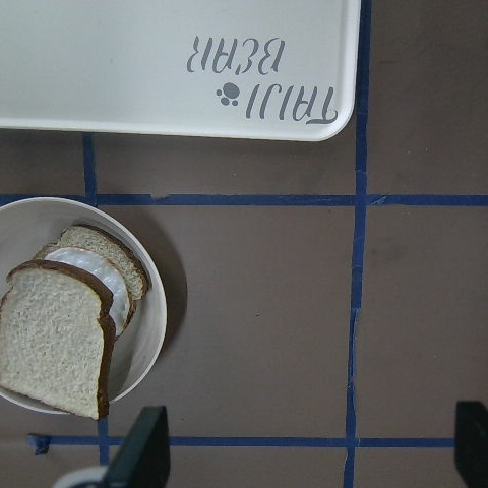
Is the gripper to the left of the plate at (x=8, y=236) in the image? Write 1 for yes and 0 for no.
0
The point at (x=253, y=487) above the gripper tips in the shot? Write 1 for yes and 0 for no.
0.
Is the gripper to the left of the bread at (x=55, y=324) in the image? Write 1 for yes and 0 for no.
0
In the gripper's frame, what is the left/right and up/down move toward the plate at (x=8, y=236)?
You'd move 25.1 cm left and 3.5 cm up.
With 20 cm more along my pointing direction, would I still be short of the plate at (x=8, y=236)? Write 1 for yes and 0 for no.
1
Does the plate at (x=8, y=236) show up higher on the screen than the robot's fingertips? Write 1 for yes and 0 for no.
1.
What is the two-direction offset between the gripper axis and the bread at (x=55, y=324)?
You'd move 19.8 cm left and 3.7 cm down.
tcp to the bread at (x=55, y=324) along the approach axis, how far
About 23.8 cm along the axis.
